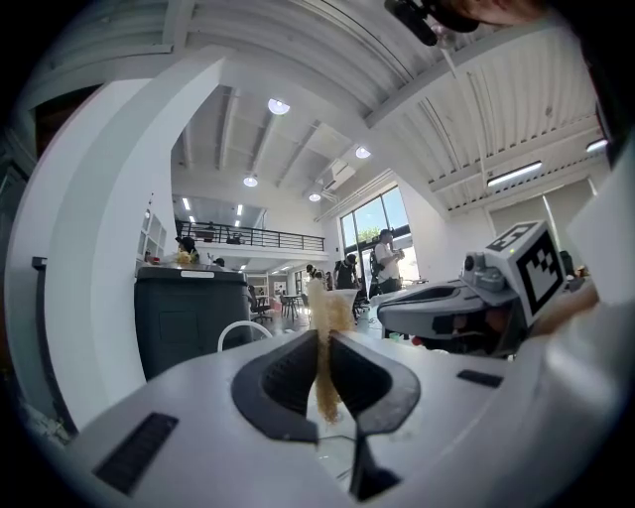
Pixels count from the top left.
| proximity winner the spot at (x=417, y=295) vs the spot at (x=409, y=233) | the spot at (x=417, y=295) |
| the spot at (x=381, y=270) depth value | 8.0 ft |
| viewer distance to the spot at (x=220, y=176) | 16.2 ft |
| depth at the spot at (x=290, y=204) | 22.7 ft |
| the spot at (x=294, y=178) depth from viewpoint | 19.9 ft |
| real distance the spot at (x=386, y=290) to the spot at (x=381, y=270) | 1.1 ft |
